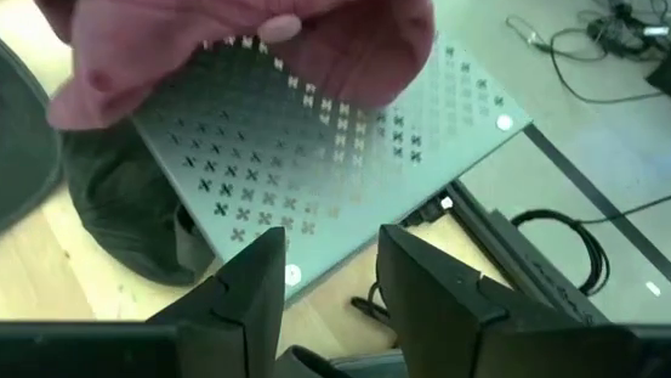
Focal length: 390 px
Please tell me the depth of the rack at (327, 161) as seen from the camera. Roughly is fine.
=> ~22 cm.
